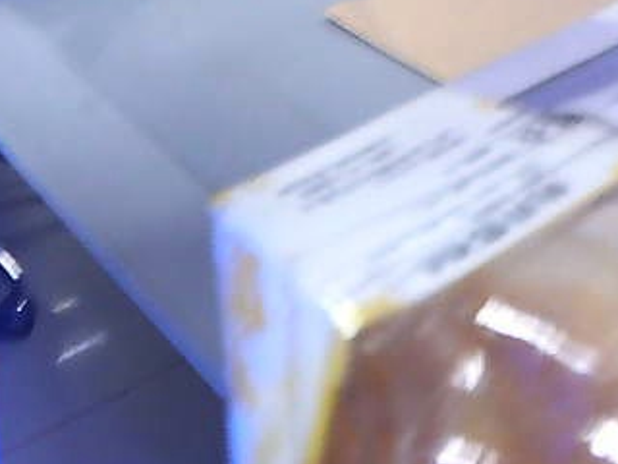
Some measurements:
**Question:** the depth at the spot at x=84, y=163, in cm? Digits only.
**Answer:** 19.9

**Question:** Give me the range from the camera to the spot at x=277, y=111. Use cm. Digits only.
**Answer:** 22.5

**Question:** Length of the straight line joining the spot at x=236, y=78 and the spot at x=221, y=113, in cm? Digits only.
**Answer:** 1.7

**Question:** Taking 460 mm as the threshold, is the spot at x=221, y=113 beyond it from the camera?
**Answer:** No

